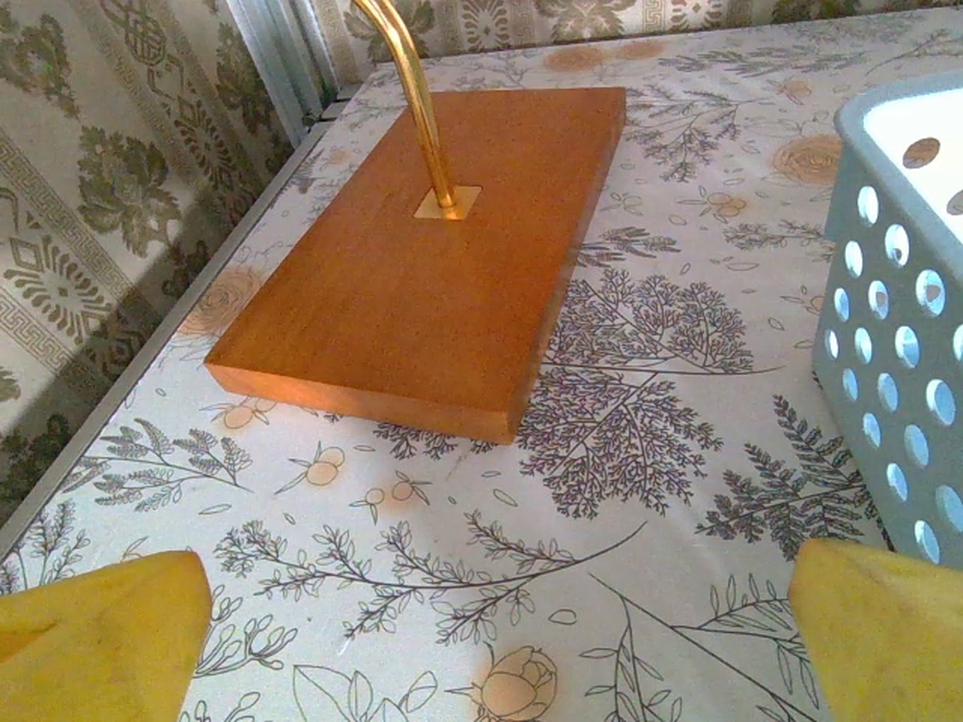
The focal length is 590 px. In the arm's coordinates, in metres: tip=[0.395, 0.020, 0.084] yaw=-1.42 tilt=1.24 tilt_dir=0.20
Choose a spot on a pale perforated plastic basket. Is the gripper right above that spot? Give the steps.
Pale perforated plastic basket: pixel (888, 352)
Where the gripper would land: (541, 694)
Gap right in the image ≈ 0.087 m
Gap up in the image ≈ 0.051 m
Image right, in the arm's axes = (cos(yaw), sin(yaw)) = (cos(-1.42), sin(-1.42)) = (0.150, -0.989)
Image up, in the arm's axes = (-sin(yaw), cos(yaw)) = (0.989, 0.150)
Move = gap right × image right + gap up × image up = 0.087 × (0.150, -0.989) + 0.051 × (0.989, 0.150) = (0.063, -0.078) m
Goal = tip + move = (0.395, 0.020) + (0.063, -0.078) = (0.458, -0.058) m
Length of the move = √(0.063² + (-0.078)²) = 0.100 m
Lined up (within 0.02 m)? 0.100 ≥ 0.02, so no
